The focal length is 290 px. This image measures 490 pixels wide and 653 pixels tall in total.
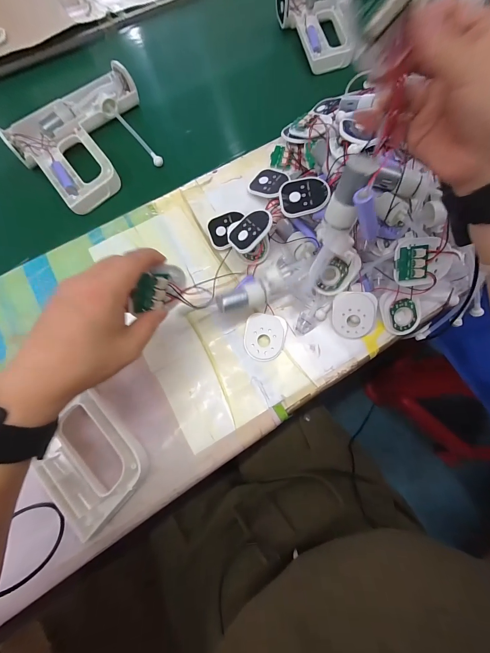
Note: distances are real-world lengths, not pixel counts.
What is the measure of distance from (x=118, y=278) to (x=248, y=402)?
0.665 feet

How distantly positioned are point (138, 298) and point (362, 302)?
23.9 centimetres

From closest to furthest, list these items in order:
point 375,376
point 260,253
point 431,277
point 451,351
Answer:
point 431,277 → point 260,253 → point 451,351 → point 375,376

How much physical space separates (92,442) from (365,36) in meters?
0.417

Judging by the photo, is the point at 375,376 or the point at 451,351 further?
the point at 375,376

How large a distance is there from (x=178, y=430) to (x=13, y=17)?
32.24 inches

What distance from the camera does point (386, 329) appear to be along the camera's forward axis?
0.348 meters

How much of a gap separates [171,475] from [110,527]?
78 mm

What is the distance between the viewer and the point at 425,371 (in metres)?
0.858

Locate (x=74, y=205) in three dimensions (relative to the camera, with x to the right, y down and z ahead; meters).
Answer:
(-0.240, -0.171, 0.413)

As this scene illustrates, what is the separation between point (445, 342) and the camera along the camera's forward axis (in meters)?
0.563

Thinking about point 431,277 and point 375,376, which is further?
point 375,376

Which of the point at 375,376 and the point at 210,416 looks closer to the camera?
the point at 210,416

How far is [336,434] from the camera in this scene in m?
0.473

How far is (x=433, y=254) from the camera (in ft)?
0.947

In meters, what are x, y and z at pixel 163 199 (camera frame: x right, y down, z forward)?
(-0.118, -0.187, 0.423)

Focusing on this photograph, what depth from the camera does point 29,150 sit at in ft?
1.491

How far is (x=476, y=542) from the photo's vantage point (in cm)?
70.6

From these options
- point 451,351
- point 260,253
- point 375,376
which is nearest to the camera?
point 260,253

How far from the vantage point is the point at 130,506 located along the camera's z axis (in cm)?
30.7

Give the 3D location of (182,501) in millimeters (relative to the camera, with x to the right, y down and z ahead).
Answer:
(-107, 302, 506)

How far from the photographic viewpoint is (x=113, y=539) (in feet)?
1.035

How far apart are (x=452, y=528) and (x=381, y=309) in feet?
2.576
